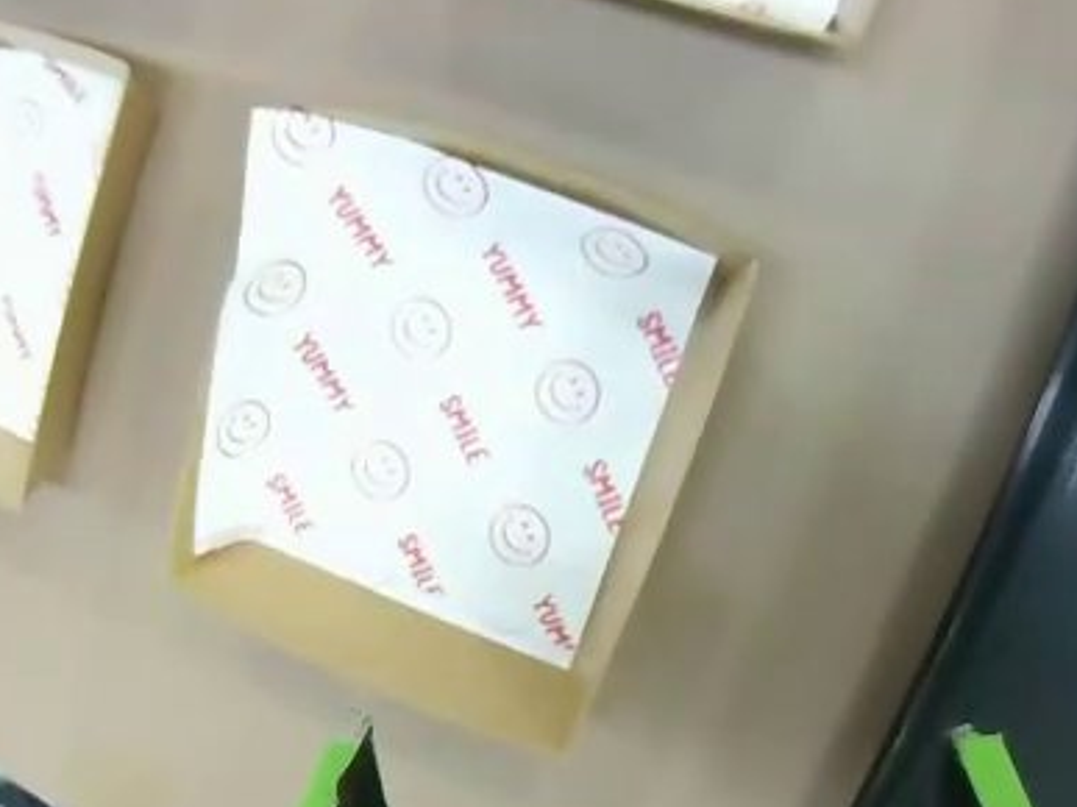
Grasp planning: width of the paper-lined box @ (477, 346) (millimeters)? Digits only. 133
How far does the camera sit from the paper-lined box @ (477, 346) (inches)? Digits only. 10.9
